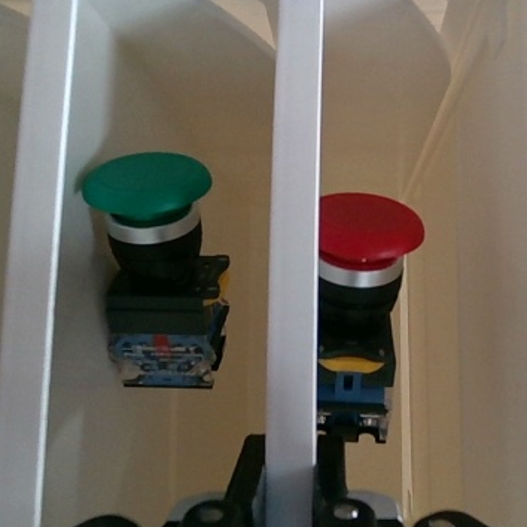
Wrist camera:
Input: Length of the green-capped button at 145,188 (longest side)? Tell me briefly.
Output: I make the green-capped button at 145,188 about 3.7 centimetres.
